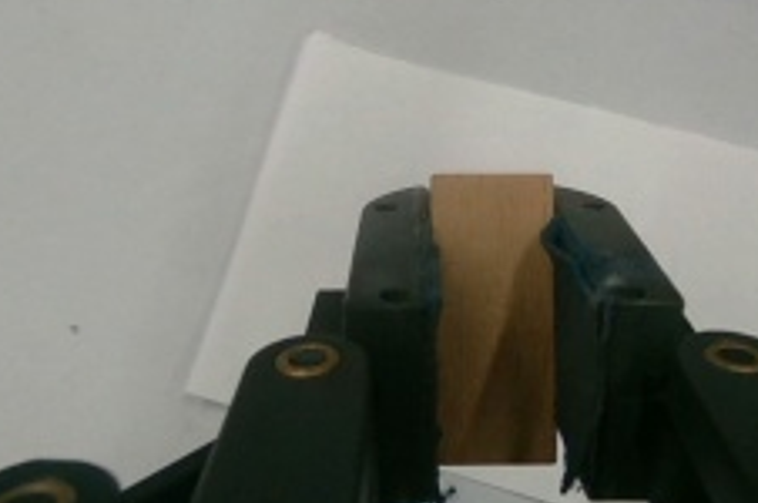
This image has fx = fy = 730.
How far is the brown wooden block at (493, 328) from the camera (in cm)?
10.0
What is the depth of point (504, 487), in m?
0.180
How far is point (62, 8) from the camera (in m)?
0.215
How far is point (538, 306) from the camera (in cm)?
9.9
